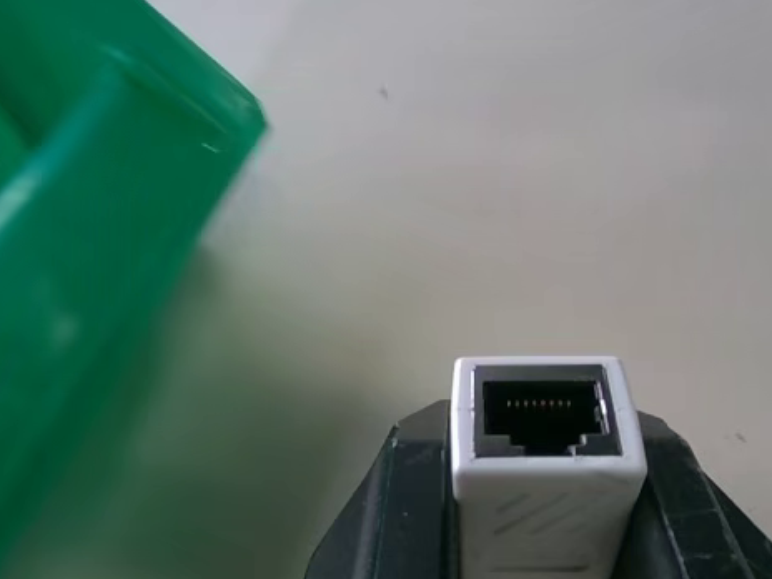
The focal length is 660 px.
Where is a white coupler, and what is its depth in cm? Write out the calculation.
Location: (539, 471)
Edges: (451, 488), (639, 488)
Span in pixels = 639 - 451 = 188 px
True span ≈ 2.0 cm
Depth = focal length * true span / span in pixels = 660 * 2.0 / 188 = 7.0 cm
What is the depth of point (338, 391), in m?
0.128
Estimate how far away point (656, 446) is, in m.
0.074
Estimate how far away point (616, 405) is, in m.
0.074
